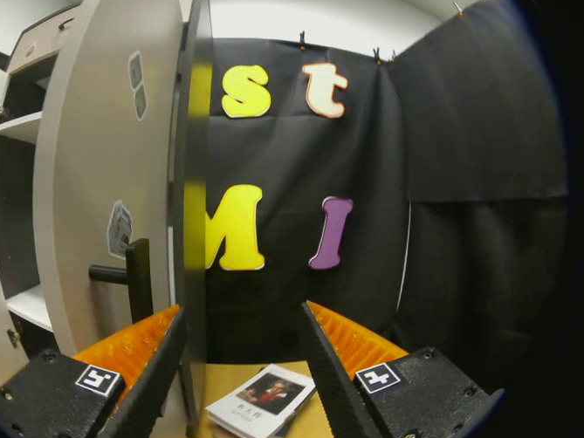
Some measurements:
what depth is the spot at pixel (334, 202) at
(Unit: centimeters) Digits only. 91.4
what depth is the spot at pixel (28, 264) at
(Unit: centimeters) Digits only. 38.7
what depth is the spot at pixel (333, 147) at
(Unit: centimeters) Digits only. 90.0
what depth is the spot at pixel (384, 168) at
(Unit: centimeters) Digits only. 95.6
